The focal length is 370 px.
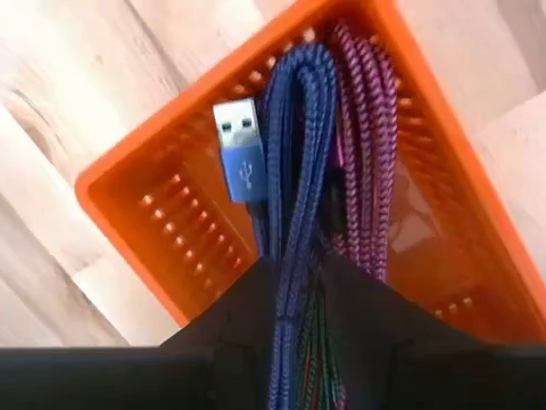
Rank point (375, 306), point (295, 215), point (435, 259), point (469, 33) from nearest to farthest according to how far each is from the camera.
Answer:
point (375, 306) → point (295, 215) → point (469, 33) → point (435, 259)

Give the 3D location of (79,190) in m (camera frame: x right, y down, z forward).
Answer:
(-0.066, -0.005, 0.123)

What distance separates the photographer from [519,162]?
0.171 m

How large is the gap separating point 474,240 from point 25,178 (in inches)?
9.16

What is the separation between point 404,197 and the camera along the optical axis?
17.4cm

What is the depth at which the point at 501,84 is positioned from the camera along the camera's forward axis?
16.1 cm

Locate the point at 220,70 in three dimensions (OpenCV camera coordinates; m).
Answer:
(-0.015, -0.038, 0.105)

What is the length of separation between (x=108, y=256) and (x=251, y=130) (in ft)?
0.512

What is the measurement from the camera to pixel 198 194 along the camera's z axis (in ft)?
0.585

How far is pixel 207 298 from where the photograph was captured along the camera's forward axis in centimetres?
14.8

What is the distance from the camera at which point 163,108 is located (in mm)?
111

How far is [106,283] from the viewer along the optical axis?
8.95 inches

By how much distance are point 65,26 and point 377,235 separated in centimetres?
17.6

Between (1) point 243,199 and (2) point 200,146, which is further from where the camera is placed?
(2) point 200,146

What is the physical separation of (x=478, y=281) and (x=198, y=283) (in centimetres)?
12.9

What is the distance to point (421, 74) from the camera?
0.319 ft

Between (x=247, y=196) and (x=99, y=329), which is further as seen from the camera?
(x=99, y=329)
